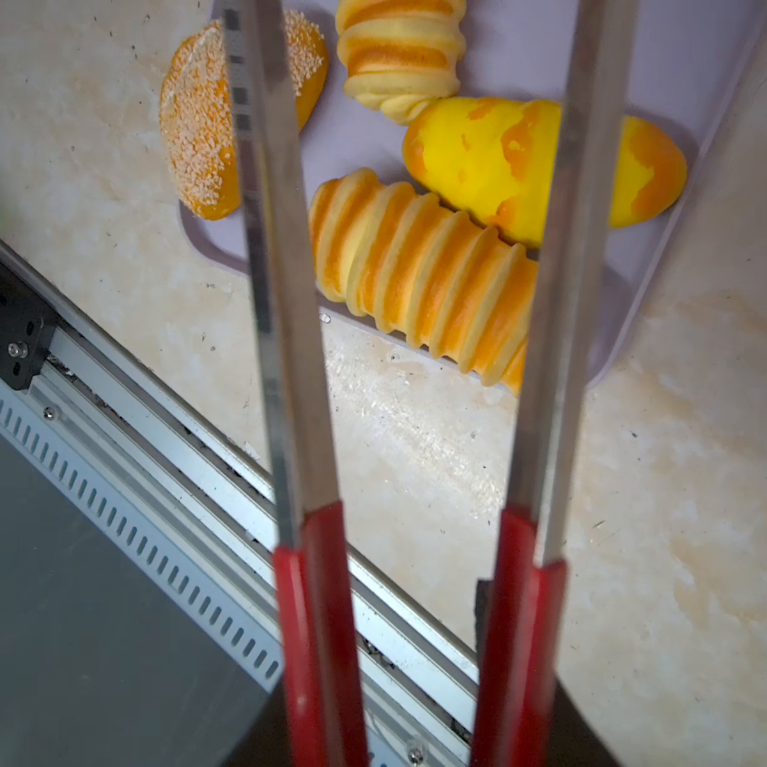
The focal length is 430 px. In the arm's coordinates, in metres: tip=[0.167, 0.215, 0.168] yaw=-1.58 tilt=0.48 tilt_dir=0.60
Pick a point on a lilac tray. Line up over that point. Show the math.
Lilac tray: at (697, 38)
Spot straight below the gripper: (488, 444)
Offset right in the picture ≈ 0.091 m
Offset up in the picture ≈ 0.182 m
Picture right, in the arm's axes = (cos(yaw), sin(yaw)) = (cos(-1.58), sin(-1.58)) = (-0.009, -1.000)
Picture up, in the arm's axes = (-sin(yaw), cos(yaw)) = (1.000, -0.009)
Move = offset right · picture right + offset up · picture up = 0.091 · (-0.009, -1.000) + 0.182 · (1.000, -0.009) = (0.181, -0.093) m
Goal = tip + move = (0.167, 0.215) + (0.181, -0.093) = (0.348, 0.122) m
Length of the move = √(0.181² + (-0.093)²) = 0.203 m
Lined up already (within 0.02 m)? 0.203 ≥ 0.02, so no
